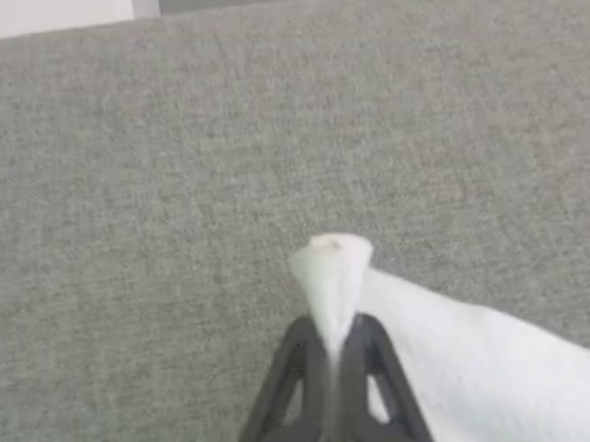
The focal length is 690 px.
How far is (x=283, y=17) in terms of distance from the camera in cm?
17.4

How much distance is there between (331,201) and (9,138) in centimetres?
7.3

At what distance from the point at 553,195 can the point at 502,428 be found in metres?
0.06

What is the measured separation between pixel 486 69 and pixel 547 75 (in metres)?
0.01

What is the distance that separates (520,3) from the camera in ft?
0.58

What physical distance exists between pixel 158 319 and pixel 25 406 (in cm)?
2.9

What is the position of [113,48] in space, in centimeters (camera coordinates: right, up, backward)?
(-4.4, 4.1, -17.0)

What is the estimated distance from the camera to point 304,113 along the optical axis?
0.518 ft

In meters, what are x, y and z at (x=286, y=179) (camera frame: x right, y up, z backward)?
(-0.002, 0.009, -0.149)

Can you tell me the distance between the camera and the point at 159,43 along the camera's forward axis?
0.17 metres

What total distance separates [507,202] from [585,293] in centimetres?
2.5

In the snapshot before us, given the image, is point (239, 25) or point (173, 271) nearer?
point (173, 271)

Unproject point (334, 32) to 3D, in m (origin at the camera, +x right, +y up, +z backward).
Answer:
(0.009, 0.046, -0.171)

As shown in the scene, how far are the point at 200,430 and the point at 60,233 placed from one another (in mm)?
51

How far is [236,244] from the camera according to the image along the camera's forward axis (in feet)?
0.47

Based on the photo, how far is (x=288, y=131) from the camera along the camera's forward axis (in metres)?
0.15

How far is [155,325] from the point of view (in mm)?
134

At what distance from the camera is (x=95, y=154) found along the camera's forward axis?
0.15m

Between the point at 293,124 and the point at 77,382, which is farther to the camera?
the point at 293,124

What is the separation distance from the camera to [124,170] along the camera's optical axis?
0.15m
